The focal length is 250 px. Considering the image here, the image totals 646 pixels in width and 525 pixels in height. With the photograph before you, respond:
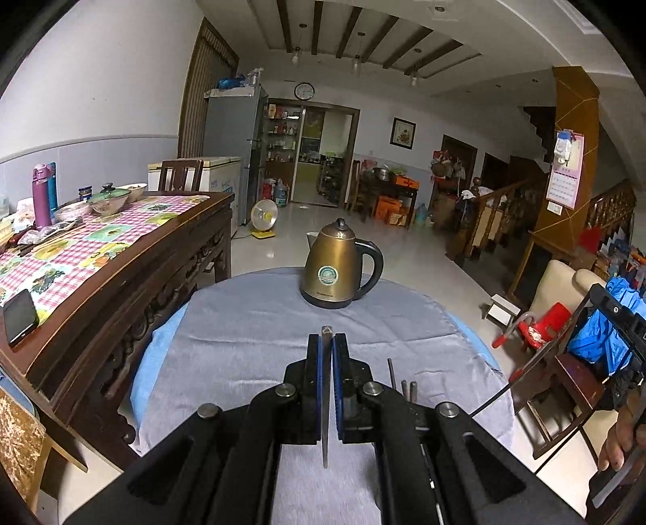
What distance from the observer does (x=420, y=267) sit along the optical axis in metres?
2.723

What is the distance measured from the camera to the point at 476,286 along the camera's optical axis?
2487 mm

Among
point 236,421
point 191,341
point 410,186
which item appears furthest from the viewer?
point 410,186

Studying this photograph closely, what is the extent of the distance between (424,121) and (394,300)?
4.867 m

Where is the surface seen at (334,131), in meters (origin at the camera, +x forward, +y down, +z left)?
(4.330, -2.893, -0.235)

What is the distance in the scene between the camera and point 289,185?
456.7 centimetres

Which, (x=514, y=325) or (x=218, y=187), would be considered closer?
(x=514, y=325)

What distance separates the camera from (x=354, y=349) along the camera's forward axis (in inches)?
21.58

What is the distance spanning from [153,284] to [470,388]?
75.5cm

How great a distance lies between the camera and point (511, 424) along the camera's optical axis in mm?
355

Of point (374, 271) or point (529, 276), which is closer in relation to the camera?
point (374, 271)

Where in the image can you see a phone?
(20,317)

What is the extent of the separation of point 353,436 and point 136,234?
1.944 feet

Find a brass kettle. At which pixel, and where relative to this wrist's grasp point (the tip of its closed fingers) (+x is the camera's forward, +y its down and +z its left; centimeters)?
[337,271], offset (51.2, -5.0, -3.9)

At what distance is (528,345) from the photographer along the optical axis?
1.467 m

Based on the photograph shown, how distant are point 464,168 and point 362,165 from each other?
2383mm

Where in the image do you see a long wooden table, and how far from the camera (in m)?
(121, 259), 0.348 m

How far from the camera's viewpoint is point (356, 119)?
13.030ft

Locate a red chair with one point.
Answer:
[545,323]

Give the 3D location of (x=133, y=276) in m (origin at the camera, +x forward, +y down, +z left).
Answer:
(0.365, -0.001, 0.355)

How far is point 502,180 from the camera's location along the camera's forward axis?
4475 mm
